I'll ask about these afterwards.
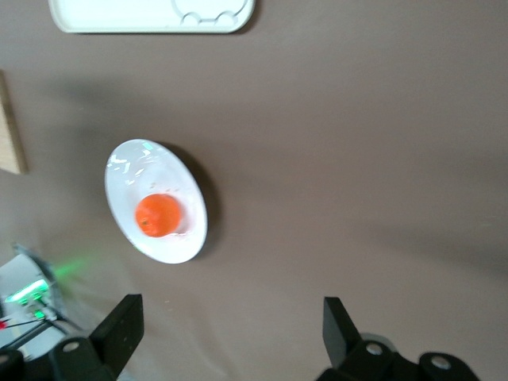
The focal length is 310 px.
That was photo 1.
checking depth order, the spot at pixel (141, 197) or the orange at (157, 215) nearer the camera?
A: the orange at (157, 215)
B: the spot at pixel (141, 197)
A
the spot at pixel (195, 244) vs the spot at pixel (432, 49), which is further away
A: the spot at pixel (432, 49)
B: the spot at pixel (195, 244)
B
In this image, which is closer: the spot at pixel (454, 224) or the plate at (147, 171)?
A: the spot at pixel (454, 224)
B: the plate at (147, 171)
A
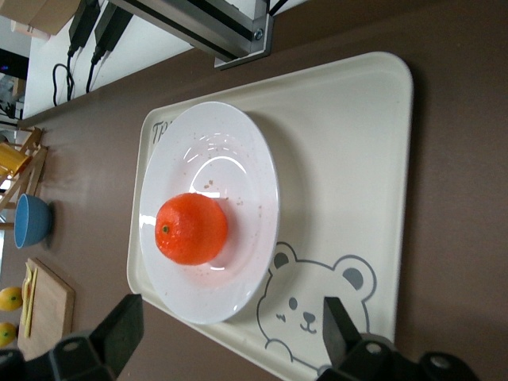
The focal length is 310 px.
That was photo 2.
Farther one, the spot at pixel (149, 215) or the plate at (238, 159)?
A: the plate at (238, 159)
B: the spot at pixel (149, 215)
B
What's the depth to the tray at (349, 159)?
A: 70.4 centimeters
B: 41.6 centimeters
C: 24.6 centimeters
C
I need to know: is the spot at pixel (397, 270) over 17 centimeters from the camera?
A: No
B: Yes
B
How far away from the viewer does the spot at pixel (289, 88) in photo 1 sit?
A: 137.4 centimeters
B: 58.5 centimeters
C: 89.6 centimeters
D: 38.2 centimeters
D
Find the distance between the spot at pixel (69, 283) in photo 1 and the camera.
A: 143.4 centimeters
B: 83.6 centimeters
B
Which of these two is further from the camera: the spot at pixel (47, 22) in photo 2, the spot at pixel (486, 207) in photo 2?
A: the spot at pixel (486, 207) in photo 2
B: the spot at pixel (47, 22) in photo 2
B
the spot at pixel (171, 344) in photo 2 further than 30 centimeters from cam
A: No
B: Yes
B
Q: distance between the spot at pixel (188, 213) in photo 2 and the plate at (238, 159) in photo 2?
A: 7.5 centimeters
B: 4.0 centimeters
A
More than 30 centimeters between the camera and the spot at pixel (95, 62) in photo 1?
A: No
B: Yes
B
